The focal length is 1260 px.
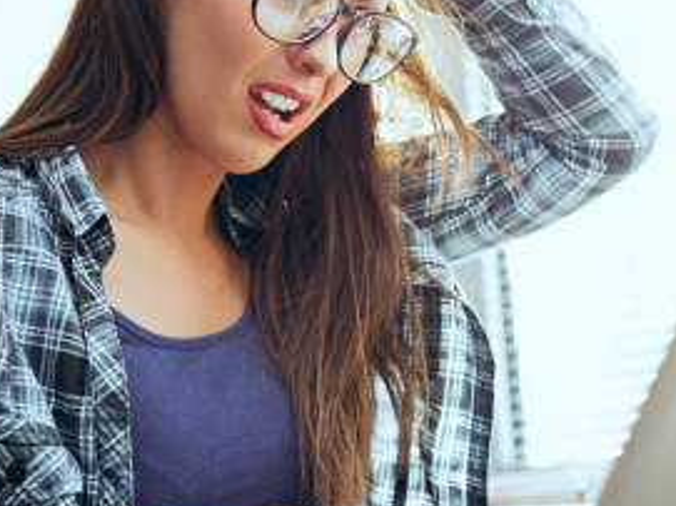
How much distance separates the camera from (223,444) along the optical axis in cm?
114

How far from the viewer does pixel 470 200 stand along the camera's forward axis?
4.92 feet

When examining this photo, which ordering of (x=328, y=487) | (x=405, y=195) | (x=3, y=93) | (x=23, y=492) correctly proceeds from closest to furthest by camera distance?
(x=23, y=492), (x=328, y=487), (x=405, y=195), (x=3, y=93)

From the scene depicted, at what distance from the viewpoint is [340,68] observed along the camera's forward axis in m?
1.22

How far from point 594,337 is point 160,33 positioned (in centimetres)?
100

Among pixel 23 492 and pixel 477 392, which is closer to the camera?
pixel 23 492

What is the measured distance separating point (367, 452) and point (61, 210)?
36cm

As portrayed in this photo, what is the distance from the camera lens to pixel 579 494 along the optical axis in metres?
1.81

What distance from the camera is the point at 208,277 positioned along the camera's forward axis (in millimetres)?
1298

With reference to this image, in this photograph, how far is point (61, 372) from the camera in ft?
3.32

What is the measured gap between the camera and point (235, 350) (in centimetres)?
122

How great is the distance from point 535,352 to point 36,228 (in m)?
1.21

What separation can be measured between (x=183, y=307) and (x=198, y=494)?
206 millimetres

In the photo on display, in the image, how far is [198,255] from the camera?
4.31ft

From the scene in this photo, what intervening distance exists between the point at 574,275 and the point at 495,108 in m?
0.36

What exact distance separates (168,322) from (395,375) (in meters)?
0.24

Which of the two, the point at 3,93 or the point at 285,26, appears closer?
the point at 285,26

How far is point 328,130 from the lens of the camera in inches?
55.3

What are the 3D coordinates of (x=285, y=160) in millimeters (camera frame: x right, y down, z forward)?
(-58, -103, 1402)

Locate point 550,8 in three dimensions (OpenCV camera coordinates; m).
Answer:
(0.25, -0.29, 1.48)

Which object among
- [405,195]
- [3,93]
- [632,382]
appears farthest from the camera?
[3,93]

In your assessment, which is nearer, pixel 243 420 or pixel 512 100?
pixel 243 420

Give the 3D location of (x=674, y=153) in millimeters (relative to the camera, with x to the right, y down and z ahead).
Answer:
(497, -147, 1850)
